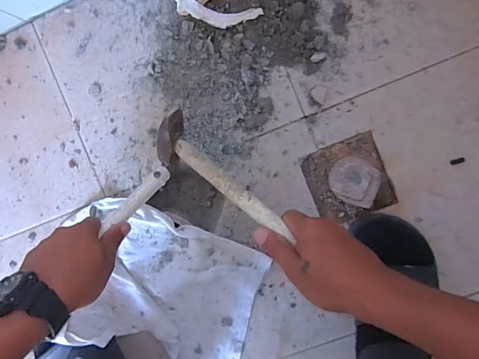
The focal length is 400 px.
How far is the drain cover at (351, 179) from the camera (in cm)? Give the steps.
Edges: (328, 182), (381, 182)
Actual size ≈ 6.7 cm
Size in the image = 381 − 328 = 53 px
Distance = focal length × actual size / size in the image = 400 × 6.7 / 53 = 50.6 cm
